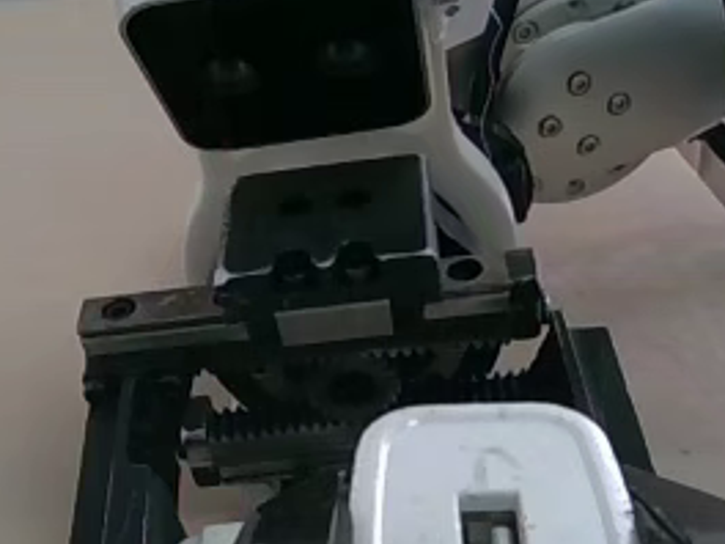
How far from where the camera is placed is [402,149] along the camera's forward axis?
0.617 feet

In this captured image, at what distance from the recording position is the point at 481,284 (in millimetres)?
188

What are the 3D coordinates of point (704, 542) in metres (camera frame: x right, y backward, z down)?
(0.026, -0.079, 0.020)

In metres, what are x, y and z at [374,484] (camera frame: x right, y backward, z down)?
(0.001, -0.090, 0.018)

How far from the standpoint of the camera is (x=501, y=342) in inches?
7.47

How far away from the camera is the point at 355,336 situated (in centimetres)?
18.6

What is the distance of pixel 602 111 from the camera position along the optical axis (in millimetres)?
267

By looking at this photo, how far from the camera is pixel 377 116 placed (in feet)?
0.589

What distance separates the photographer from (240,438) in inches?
7.44

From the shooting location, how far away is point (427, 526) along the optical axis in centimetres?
8.4

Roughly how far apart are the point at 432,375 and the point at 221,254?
45 millimetres

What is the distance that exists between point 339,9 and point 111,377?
71mm

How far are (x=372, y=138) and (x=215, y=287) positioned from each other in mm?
36

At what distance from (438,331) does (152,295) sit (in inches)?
1.94

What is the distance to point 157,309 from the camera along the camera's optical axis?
18.3 centimetres

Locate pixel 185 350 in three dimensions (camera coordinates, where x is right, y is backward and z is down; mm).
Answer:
(-30, -181, 13)

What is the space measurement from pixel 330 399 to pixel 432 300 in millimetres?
27

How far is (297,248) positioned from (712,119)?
14.7 cm
